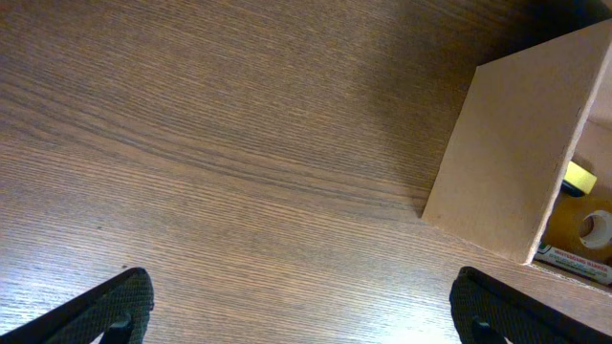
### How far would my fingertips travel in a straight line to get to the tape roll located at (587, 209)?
That's about 12.0 inches.

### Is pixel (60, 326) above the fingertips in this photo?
No.

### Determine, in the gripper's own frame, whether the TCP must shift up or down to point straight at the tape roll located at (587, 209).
It's down.

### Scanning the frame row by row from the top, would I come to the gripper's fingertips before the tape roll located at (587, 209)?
No.

